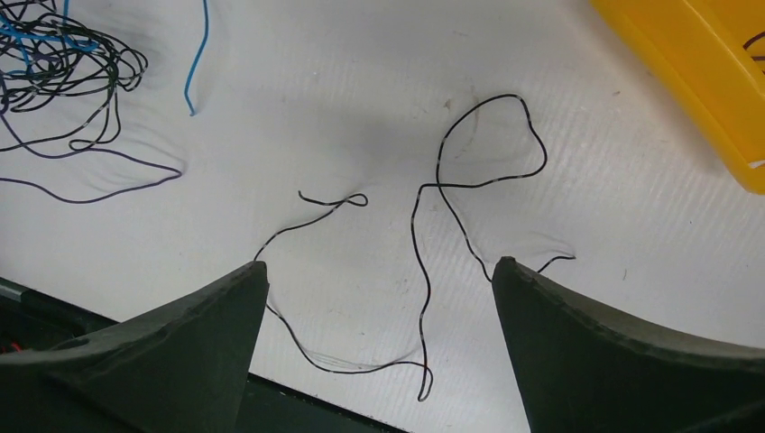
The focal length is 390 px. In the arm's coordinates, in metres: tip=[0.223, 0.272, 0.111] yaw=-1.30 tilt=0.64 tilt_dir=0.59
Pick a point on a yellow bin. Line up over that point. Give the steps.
Yellow bin: at (696, 38)
Going straight down, the gripper lands at: (411, 201)
Offset right in the picture ≈ 0.119 m
Offset up in the picture ≈ 0.082 m
Picture right, in the arm's axes = (cos(yaw), sin(yaw)) = (cos(-1.30), sin(-1.30)) = (0.267, -0.964)
Picture up, in the arm's axes = (-sin(yaw), cos(yaw)) = (0.964, 0.267)
Move = offset right * picture right + offset up * picture up = 0.119 * (0.267, -0.964) + 0.082 * (0.964, 0.267) = (0.111, -0.093) m
New position = tip + move = (0.223, 0.272) + (0.111, -0.093) = (0.334, 0.179) m
Length of the move = sqrt(0.111^2 + (-0.093)^2) = 0.145 m
Lined up before moving (within 0.02 m)? 0.145 >= 0.02, so no
